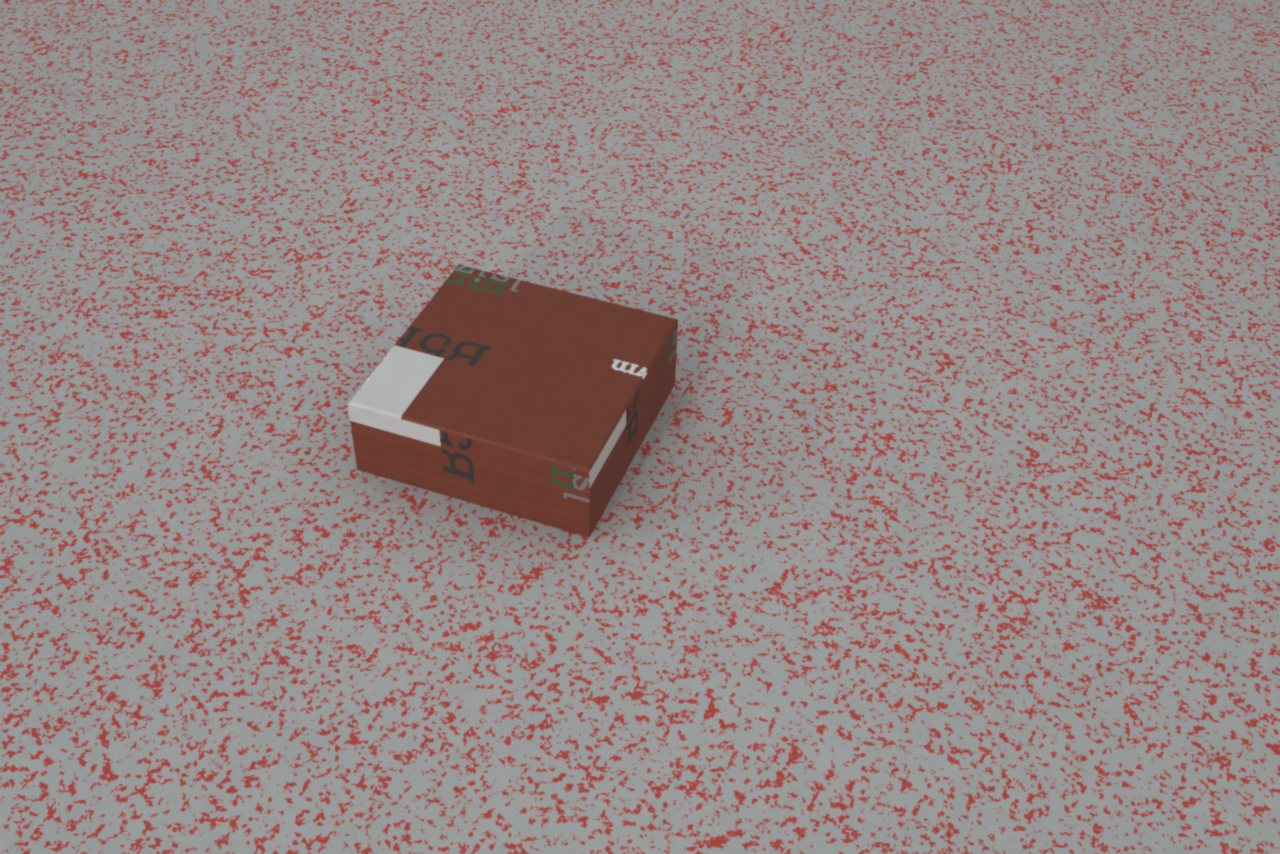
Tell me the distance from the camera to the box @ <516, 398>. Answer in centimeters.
approx. 46 centimetres
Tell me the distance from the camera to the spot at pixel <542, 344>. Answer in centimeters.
approx. 48 centimetres
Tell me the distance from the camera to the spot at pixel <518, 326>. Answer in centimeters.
approx. 49 centimetres
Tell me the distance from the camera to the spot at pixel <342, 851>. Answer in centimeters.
approx. 38 centimetres
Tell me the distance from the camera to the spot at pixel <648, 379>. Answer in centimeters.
approx. 48 centimetres
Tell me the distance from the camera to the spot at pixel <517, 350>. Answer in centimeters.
approx. 48 centimetres
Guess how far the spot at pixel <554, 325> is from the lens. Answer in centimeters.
approx. 49 centimetres
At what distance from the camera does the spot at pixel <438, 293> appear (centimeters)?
approx. 50 centimetres
